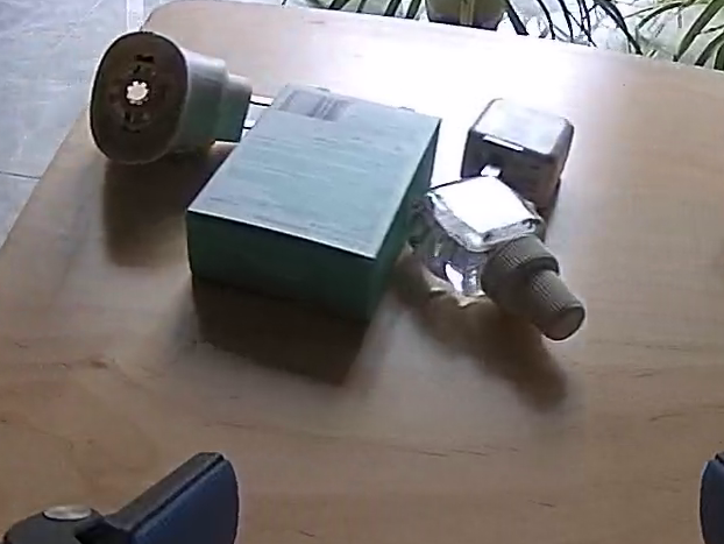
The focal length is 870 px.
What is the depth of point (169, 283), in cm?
29.3
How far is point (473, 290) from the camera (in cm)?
30.3
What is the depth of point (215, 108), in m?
0.331
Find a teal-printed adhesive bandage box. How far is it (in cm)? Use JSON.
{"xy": [304, 216], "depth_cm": 28.4}
